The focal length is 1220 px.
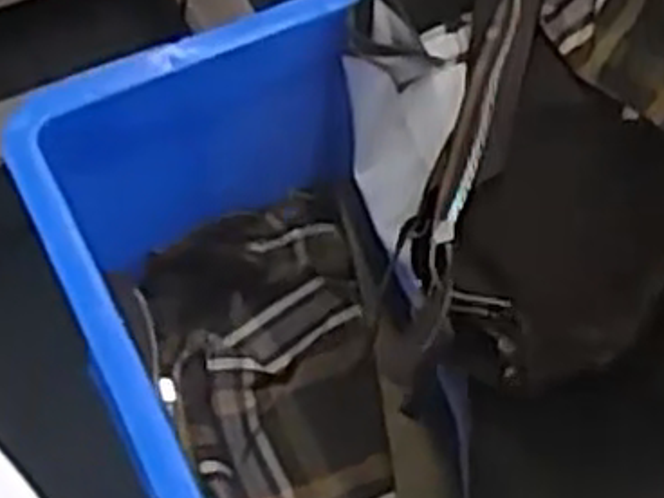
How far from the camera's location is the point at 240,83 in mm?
660

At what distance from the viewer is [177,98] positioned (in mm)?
647

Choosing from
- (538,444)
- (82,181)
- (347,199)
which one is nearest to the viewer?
(538,444)

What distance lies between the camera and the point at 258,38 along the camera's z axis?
65.0cm

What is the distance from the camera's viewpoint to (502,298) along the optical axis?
600 mm

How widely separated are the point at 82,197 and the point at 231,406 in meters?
0.141

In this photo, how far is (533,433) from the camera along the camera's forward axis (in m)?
0.586

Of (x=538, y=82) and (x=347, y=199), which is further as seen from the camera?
(x=347, y=199)

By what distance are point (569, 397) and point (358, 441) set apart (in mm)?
156

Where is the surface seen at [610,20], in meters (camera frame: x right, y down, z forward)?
(0.140, -0.114, 0.612)

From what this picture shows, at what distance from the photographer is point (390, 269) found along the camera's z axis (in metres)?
0.680

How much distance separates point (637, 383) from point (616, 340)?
0.081ft

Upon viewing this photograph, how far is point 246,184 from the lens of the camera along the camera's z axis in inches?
28.56

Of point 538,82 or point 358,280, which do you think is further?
point 358,280

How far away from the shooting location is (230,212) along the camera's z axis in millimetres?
739

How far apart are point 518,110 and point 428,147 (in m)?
0.062

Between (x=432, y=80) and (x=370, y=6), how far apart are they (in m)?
0.052

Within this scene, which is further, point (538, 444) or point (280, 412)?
point (280, 412)

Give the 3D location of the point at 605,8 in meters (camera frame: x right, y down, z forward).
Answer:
(0.138, -0.121, 0.617)

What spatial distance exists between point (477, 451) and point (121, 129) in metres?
0.248

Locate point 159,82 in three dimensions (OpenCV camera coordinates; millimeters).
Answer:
(-90, -87, 638)

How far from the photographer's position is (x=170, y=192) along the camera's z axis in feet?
2.279

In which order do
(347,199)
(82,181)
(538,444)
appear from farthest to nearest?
(347,199) → (82,181) → (538,444)
